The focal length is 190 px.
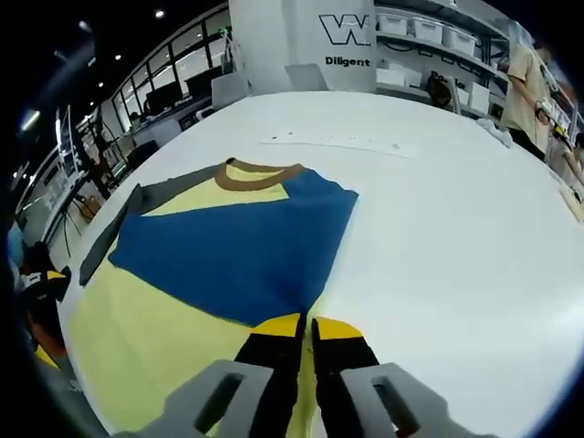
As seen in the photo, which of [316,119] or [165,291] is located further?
[316,119]

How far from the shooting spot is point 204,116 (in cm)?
160.1

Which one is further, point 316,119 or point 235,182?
point 316,119

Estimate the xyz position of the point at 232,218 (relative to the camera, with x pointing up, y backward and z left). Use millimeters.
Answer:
(11, -200, 78)

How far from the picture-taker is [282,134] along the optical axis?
0.360 meters

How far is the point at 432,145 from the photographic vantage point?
0.298m

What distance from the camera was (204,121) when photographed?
1.963 ft

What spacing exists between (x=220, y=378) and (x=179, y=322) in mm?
122

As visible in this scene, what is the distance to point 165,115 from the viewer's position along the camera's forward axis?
1.481 metres

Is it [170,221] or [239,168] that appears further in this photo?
[239,168]

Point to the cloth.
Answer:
[219, 265]

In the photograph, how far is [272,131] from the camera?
1.242 ft

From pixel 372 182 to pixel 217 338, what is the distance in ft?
0.778

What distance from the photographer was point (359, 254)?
0.163 metres

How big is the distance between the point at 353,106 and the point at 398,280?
21.60 inches

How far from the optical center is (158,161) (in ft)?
1.318

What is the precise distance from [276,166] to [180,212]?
0.154m

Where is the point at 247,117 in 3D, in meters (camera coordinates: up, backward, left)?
(0.346, -0.507, 0.173)
